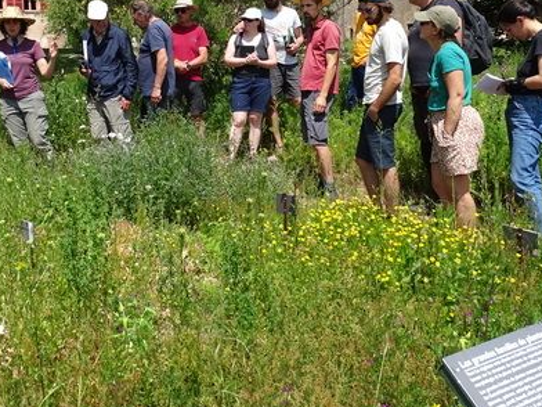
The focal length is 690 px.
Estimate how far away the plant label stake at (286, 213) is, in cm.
377.9
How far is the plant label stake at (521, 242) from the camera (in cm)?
314.1
